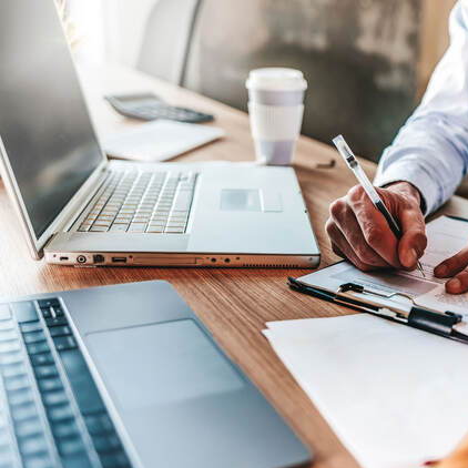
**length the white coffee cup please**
11.0cm

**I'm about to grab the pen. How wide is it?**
0.9cm

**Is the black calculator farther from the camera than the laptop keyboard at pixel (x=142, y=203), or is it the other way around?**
The black calculator

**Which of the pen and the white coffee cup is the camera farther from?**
The white coffee cup

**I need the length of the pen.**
14.9cm

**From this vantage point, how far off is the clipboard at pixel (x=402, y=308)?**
75.2cm

